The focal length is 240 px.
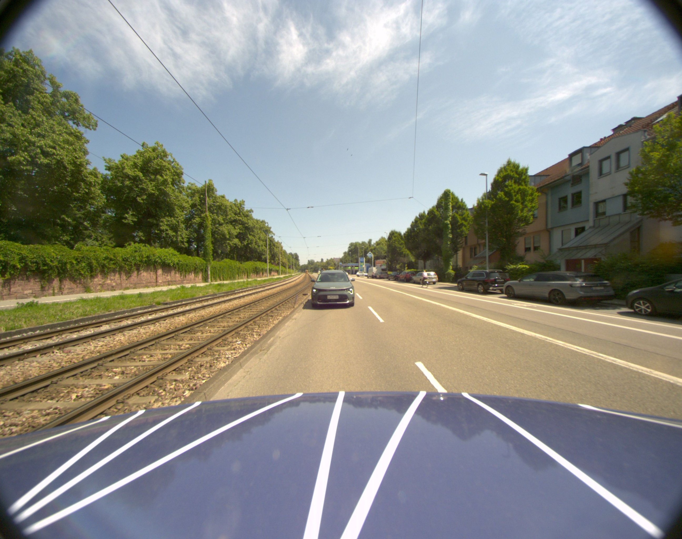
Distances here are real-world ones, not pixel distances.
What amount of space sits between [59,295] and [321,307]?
52.8 ft

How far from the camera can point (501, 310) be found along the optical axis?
9.83 meters

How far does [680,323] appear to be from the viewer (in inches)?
303

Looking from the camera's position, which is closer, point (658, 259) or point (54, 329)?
point (54, 329)

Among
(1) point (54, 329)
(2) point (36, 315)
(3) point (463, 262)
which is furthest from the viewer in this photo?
(3) point (463, 262)

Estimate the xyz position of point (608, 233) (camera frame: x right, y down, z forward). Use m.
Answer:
(16.38, -2.40, 14.72)

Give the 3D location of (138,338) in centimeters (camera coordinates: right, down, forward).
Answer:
(-520, 170, 610)

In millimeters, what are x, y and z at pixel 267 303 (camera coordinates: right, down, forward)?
(-4087, 1707, 13052)

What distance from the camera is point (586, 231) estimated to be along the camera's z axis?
16.6 metres

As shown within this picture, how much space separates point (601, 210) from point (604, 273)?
673 cm

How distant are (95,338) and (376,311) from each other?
8657 mm

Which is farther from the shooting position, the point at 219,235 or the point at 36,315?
the point at 219,235

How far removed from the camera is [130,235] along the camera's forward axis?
98.7 feet

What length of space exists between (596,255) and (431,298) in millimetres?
9858

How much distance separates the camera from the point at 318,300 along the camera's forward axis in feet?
30.9

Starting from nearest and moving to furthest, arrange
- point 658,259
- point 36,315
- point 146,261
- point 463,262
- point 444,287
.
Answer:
point 36,315 → point 658,259 → point 146,261 → point 444,287 → point 463,262

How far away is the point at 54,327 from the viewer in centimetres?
685

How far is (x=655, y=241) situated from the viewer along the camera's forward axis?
13.7m

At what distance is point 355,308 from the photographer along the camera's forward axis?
1050 cm

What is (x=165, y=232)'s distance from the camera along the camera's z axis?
2645 cm

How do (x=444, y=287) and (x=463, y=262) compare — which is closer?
(x=444, y=287)

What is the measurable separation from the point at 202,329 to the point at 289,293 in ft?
39.2

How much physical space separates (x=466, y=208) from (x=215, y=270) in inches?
1320
